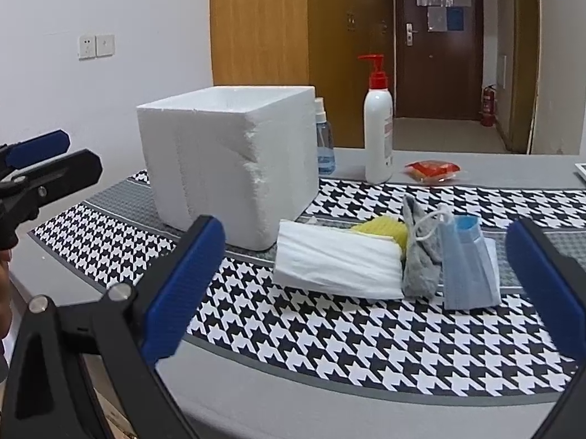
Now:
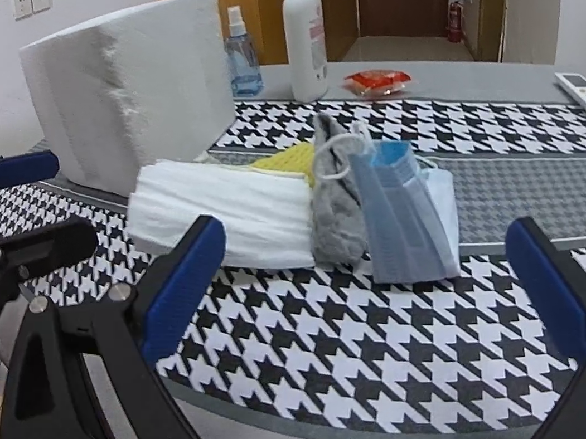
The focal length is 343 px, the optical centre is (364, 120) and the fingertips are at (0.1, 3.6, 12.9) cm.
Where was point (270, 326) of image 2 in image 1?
[374, 335]
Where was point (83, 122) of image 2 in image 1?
[207, 182]
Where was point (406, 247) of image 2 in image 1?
[470, 283]
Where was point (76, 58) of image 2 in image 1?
[215, 132]
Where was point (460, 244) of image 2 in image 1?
[500, 287]
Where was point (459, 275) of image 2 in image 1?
[500, 305]
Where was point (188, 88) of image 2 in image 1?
[294, 166]
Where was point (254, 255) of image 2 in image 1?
[364, 290]
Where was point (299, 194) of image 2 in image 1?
[393, 251]
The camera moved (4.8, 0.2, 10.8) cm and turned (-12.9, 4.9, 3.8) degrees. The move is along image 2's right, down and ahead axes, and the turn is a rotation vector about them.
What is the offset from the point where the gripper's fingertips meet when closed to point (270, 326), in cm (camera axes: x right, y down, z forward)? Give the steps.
Same point in image 1: (374, 335)
Lens distortion: too large to triangulate
Depth by eye ≈ 15.9 cm
Right of the camera ≈ -5.2 cm
Down from the camera ≈ 11.3 cm
Offset = (right, down, depth) − fingertips = (-5.2, 11.3, 15.9) − (0.1, 3.6, 12.9) = (-5.3, 7.7, 3.0) cm
Would the fingertips close on that exact spot? no
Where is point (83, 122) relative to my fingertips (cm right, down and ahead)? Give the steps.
Same point in image 1: (207, 182)
Lens distortion: too large to triangulate
Depth by eye ≈ 22.4 cm
Right of the camera ≈ -24.5 cm
Down from the camera ≈ 0.2 cm
Offset = (right, down, depth) − fingertips = (-24.5, 0.2, 22.4) − (0.1, 3.6, 12.9) = (-24.6, -3.4, 9.5) cm
Would the fingertips close on that exact spot? no
